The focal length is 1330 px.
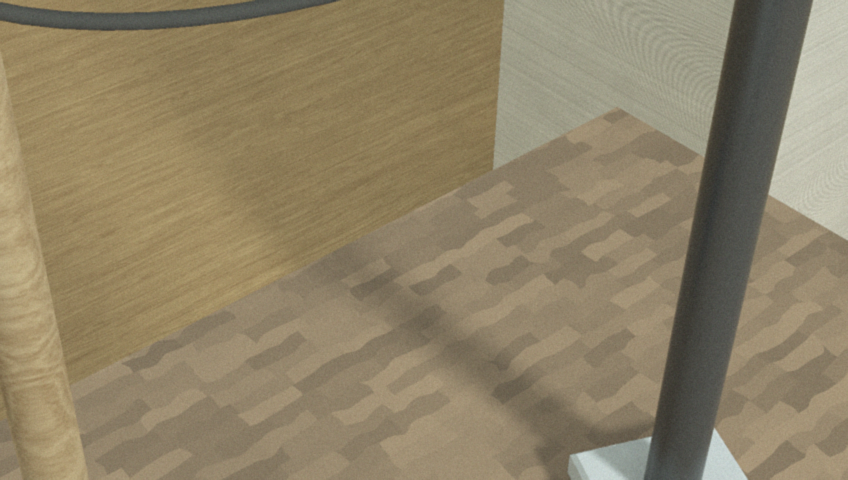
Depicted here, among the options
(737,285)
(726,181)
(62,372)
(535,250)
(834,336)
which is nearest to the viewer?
(62,372)

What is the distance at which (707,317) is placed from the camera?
475 mm

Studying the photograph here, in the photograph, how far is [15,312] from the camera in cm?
38.1

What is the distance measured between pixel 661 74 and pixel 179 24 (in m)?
0.835

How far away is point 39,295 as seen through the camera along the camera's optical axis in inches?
15.11

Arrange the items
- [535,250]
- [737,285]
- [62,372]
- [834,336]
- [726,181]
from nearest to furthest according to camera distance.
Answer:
[62,372] → [726,181] → [737,285] → [834,336] → [535,250]

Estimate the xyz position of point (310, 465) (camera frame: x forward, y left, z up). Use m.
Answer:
(0.573, 0.049, -0.097)

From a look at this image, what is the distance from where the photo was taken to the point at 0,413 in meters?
1.854

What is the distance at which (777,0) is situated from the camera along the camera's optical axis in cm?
39.5

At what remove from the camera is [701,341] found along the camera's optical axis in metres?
0.483

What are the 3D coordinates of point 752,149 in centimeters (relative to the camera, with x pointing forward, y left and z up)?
(42.8, -10.6, 2.9)

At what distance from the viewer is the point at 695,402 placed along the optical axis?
1.647 feet

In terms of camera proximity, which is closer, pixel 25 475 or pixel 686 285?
pixel 25 475

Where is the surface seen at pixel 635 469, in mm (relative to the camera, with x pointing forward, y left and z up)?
(556, -89, -96)

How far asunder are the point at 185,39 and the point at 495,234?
2058 millimetres

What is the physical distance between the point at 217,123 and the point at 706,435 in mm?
1990

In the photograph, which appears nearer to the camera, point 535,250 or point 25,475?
point 25,475

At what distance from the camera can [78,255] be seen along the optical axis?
2124 mm

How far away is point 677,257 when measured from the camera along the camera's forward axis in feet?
2.259

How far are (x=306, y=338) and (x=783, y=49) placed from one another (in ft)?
0.992

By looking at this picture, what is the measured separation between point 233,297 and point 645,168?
1.376 metres

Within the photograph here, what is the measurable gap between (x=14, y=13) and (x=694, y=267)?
24.8 centimetres
